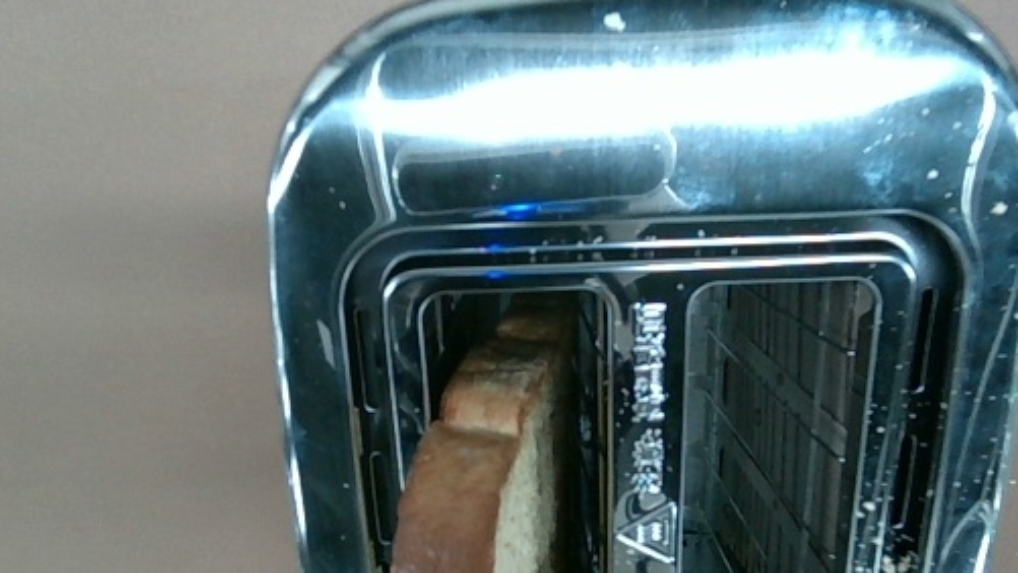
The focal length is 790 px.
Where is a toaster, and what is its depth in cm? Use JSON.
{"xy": [769, 175], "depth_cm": 13.9}
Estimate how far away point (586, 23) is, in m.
0.132
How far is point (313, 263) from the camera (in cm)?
14.6
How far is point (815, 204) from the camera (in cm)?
14.1
